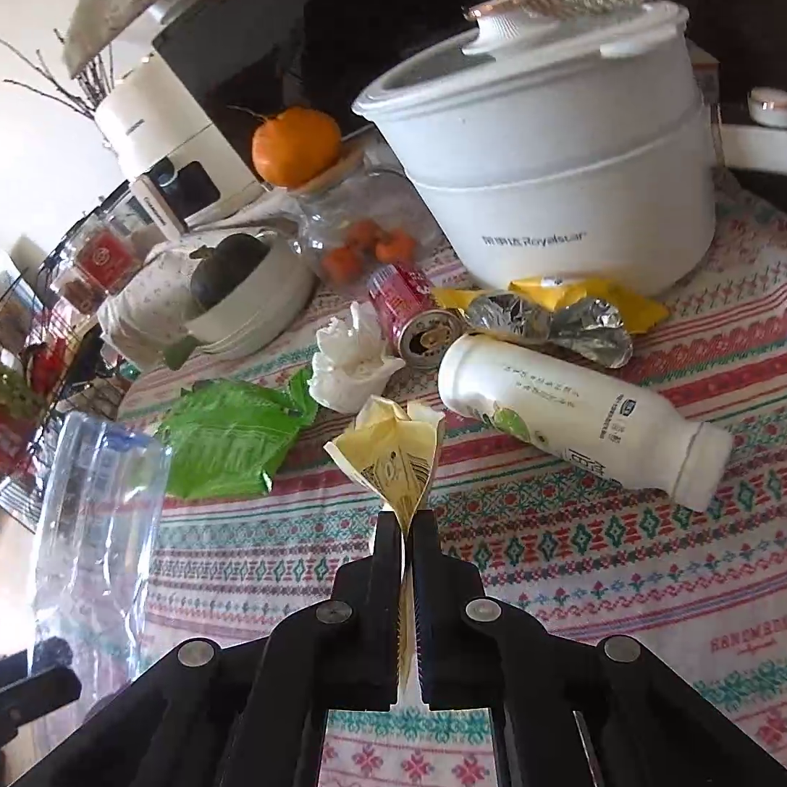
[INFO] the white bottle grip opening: 44 mm
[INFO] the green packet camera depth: 306 mm
